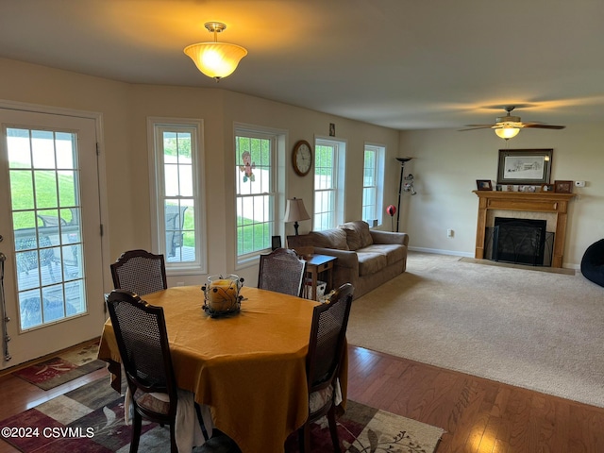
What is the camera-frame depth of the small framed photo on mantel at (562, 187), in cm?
689.8
